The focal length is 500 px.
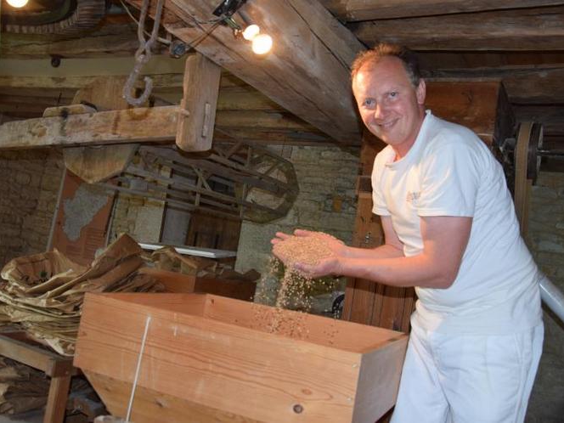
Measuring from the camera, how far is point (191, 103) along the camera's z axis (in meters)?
2.60

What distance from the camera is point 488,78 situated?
2782 millimetres

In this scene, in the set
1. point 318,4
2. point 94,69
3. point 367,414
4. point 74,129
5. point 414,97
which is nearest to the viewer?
point 367,414

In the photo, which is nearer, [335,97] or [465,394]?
[465,394]

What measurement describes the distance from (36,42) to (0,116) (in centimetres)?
356

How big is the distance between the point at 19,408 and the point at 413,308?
2758 mm

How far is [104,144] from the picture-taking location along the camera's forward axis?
3.46 metres

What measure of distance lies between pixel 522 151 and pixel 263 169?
391 centimetres

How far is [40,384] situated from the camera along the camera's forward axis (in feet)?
12.2

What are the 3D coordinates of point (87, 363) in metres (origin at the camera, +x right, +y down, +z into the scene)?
(-0.67, 0.52, 1.73)

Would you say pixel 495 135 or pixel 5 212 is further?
pixel 5 212

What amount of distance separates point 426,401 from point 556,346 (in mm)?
3643

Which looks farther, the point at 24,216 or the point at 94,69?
the point at 24,216

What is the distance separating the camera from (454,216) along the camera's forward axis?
1.58 metres

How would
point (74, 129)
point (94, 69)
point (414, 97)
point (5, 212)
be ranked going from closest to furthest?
point (414, 97) → point (74, 129) → point (94, 69) → point (5, 212)

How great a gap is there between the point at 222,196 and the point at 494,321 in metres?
3.51

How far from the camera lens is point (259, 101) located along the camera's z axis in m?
4.46

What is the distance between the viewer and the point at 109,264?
3.36 metres

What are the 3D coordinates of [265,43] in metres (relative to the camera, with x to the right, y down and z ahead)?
(-0.07, -0.68, 2.04)

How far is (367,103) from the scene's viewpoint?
1.88 m

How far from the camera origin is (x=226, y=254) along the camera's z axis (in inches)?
209

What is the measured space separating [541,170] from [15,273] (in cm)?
483

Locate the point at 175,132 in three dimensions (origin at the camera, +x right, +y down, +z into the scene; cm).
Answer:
(-60, -45, 282)
